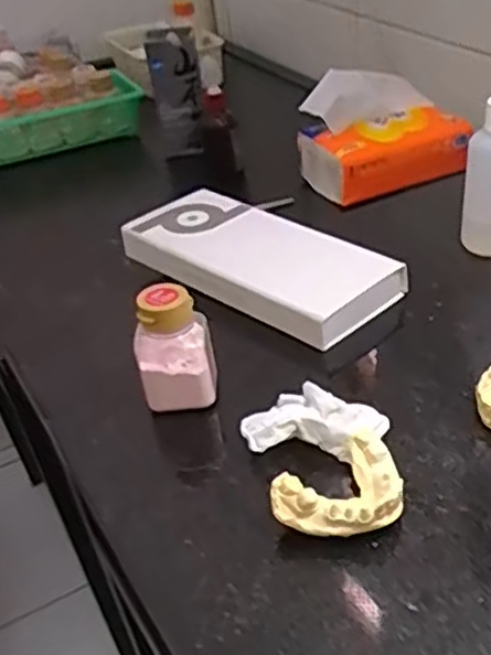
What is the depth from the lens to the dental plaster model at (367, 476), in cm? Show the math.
Edge pixels: (275, 519), (391, 452)
True size parallel to the image plane ≈ 7.0 cm
Size in the image = √((391 - 275)² + (519 - 452)²) = 134 px
Focal length ≈ 750 px
Depth = focal length · true size / size in the image = 750 · 7.0 / 134 = 39.2 cm
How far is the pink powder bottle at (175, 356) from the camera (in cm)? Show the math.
Edge pixels: (160, 282), (185, 411)
True size parallel to the image plane ≈ 7.9 cm
Size in the image = √((185 - 160)² + (411 - 282)²) = 131 px
Depth = focal length · true size / size in the image = 750 · 7.9 / 131 = 45.2 cm
